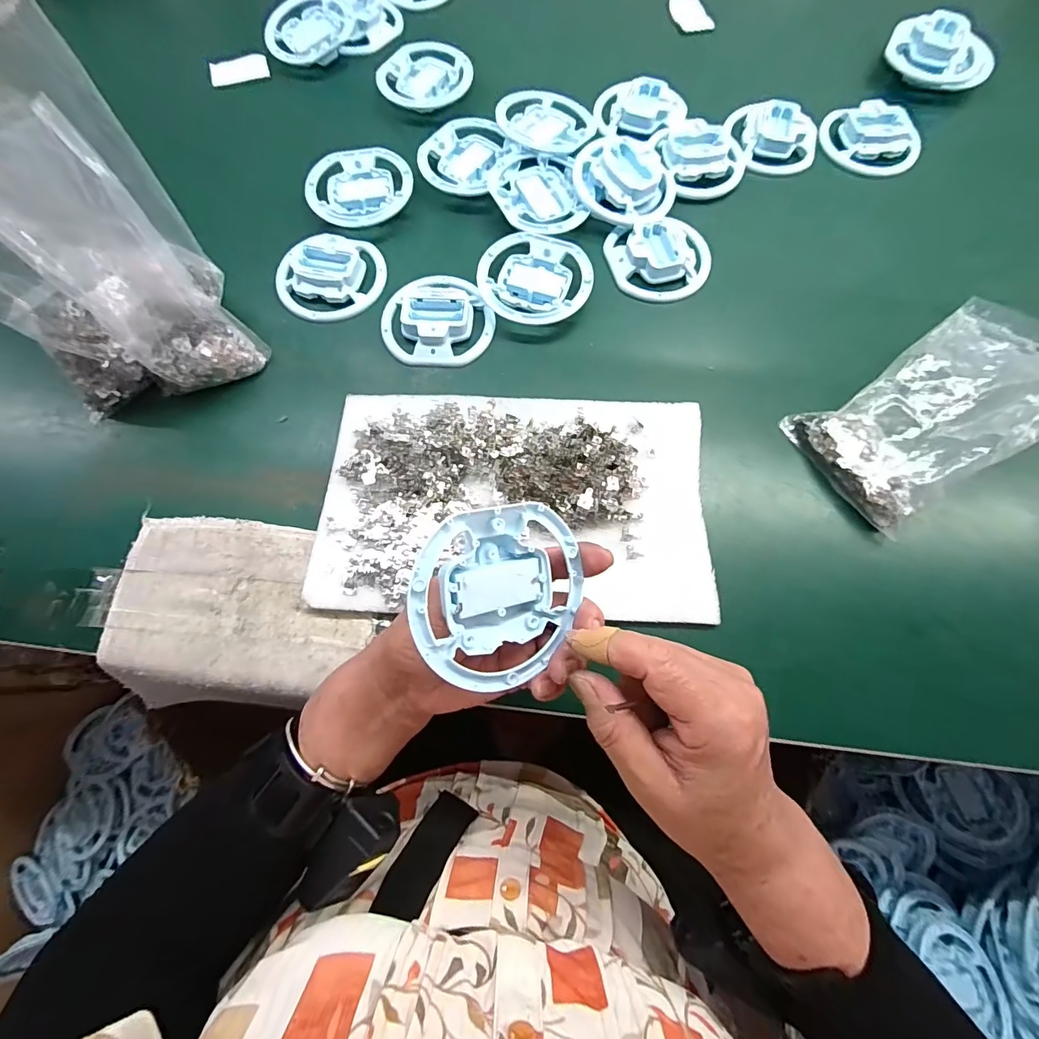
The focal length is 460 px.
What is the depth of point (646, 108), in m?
0.503
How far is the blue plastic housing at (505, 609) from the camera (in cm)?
26.2
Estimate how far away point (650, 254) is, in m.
0.443
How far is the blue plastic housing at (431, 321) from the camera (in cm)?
43.0
